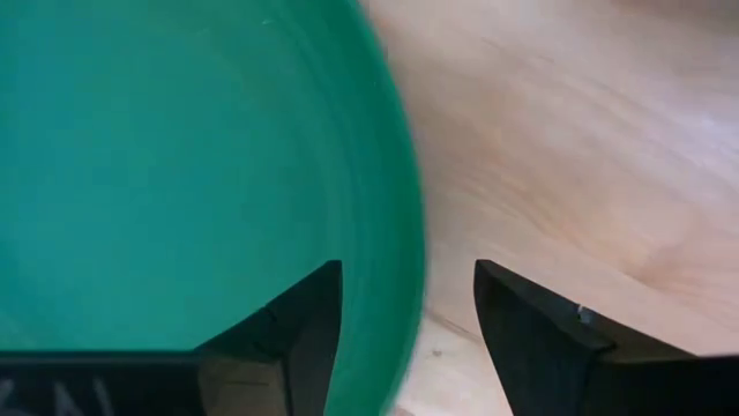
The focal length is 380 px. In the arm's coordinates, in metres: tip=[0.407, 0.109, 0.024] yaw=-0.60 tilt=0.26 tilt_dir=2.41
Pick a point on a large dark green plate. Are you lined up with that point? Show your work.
Large dark green plate: at (209, 168)
Going straight down, the gripper lands at: (420, 234)
Gap right in the image: about -0.082 m
Gap up in the image: about 0.022 m
Image right, in the arm's axes = (cos(yaw), sin(yaw)) = (cos(-0.60), sin(-0.60)) = (0.825, -0.565)
Image up, in the arm's axes = (-sin(yaw), cos(yaw)) = (0.565, 0.825)
Move = gap right * image right + gap up * image up = -0.082 * (0.825, -0.565) + 0.022 * (0.565, 0.825) = (-0.055, 0.064) m
Target = tip + move = (0.407, 0.109) + (-0.055, 0.064) = (0.352, 0.173) m
Length of the move = sqrt((-0.055)^2 + 0.064^2) = 0.084 m
Lined up (within 0.02 m)? 0.084 >= 0.02, so no
